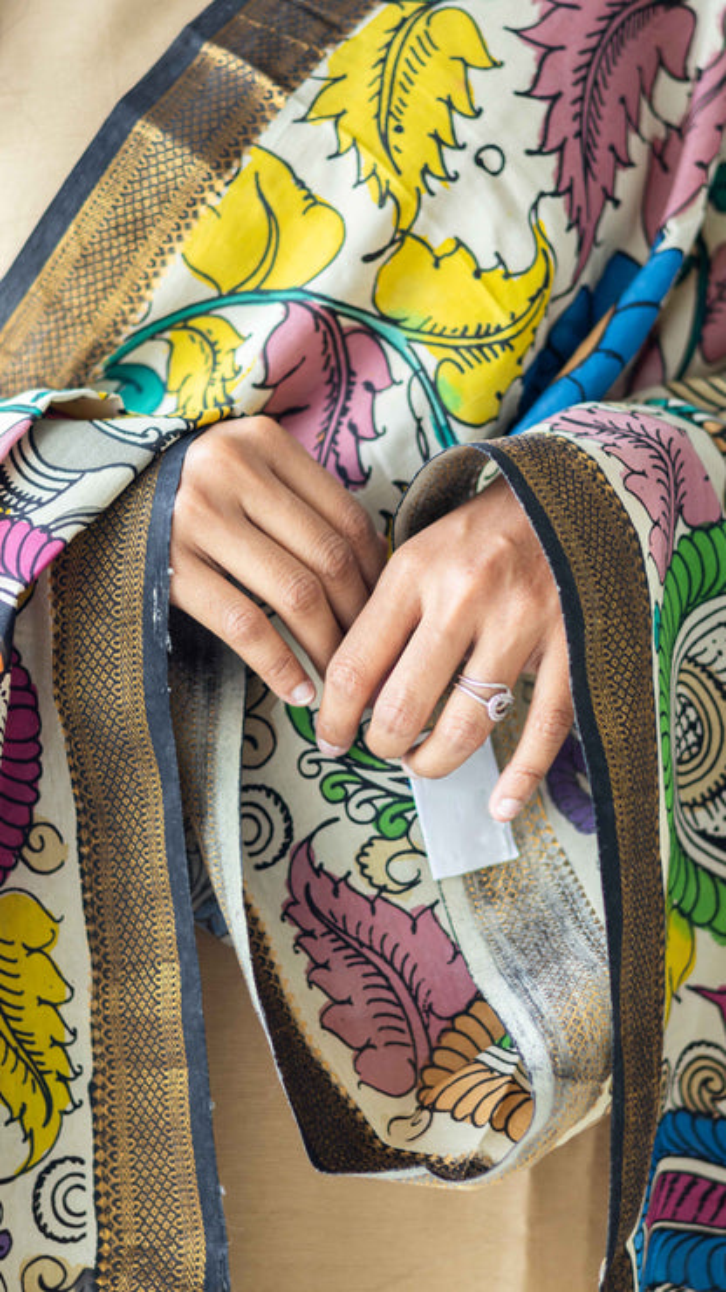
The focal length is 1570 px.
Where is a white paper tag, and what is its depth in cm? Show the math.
Position in the image: (463, 818)
Edge pixels: (461, 766), (465, 874)
Size in pixels = sqrt((465 - 461)^2 + (874 - 766)^2) = 108 px
Real size ≈ 3.3 cm
Distance = focal length * real size / size in pixels = 1570 * 3.3 / 108 = 48.0 cm
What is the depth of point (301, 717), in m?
0.493
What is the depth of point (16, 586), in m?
0.440
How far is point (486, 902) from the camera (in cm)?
48.2
